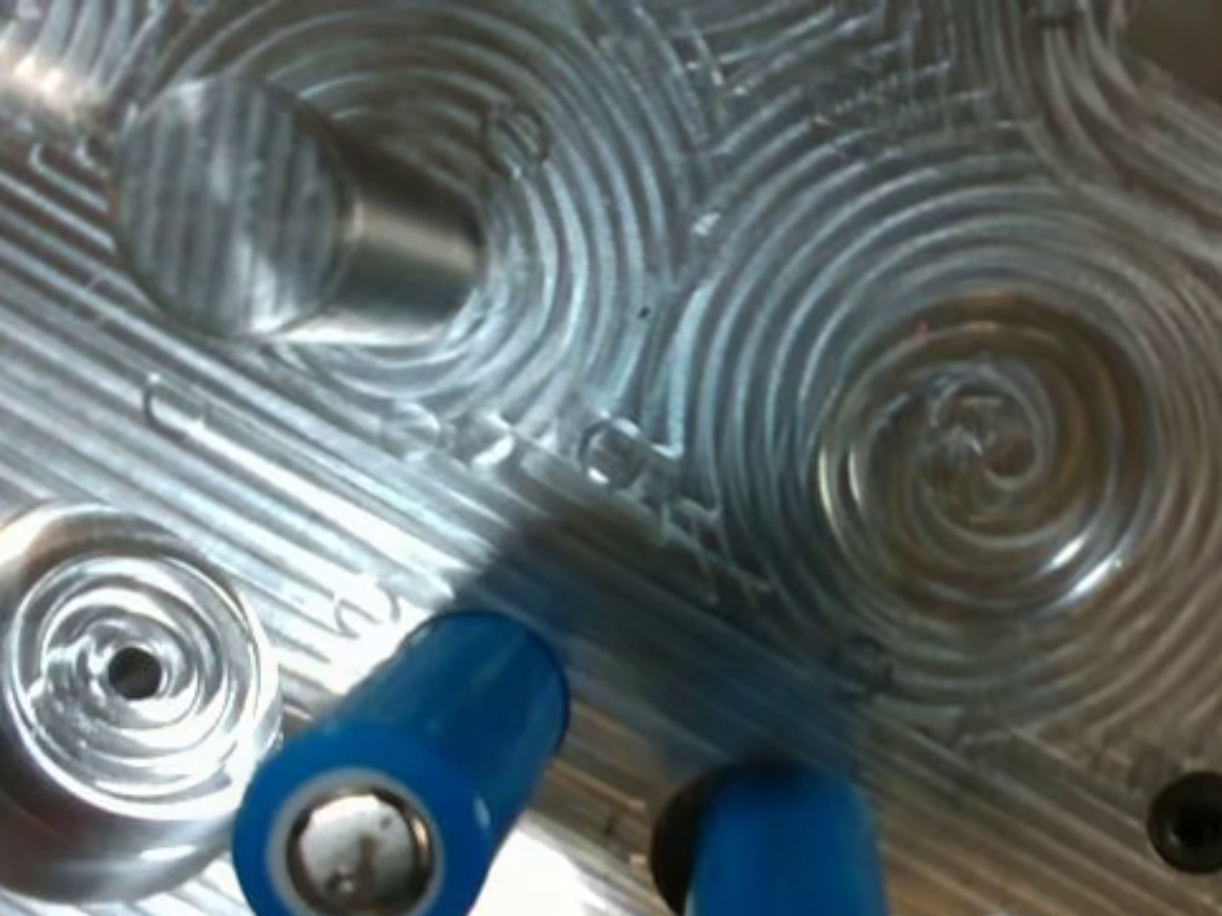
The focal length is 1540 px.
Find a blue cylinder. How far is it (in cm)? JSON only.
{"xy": [451, 732], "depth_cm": 11.3}
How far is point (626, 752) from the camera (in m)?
0.154
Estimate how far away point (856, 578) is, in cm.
15.0
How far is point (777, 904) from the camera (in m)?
0.113
